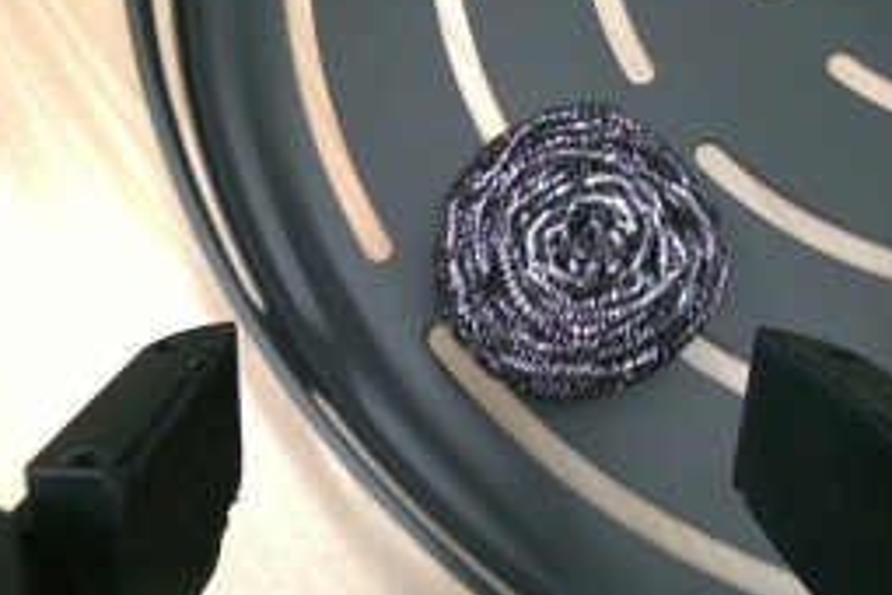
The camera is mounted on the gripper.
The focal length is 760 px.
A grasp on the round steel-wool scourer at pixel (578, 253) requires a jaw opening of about 5.8 cm.
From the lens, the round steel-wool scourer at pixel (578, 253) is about 14.8 cm away.
